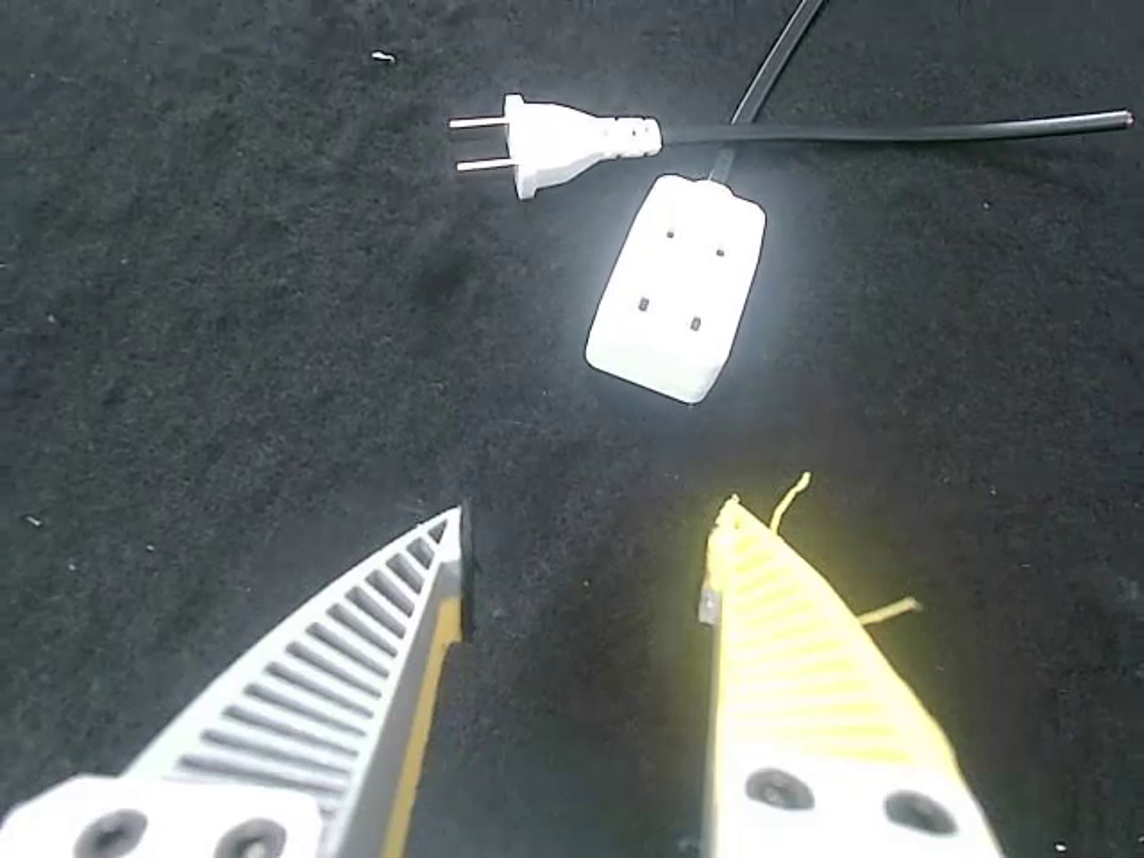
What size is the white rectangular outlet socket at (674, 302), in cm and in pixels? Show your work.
Physical size ~ 5.1 cm
Opposite edges: (643, 384), (720, 184)
Size in the image = sqrt((720 - 643)**2 + (384 - 184)**2) = 214 px
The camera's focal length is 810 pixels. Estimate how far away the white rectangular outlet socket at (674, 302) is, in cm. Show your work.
Depth = focal length * physical size / size in the image = 810 * 5.1 / 214 = 19.3 cm
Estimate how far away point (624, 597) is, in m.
0.173
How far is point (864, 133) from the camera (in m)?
0.224
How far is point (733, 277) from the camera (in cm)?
18.0
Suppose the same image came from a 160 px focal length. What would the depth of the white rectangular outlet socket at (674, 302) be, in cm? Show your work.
Depth = focal length * physical size / size in the image = 160 * 5.1 / 214 = 3.8 cm
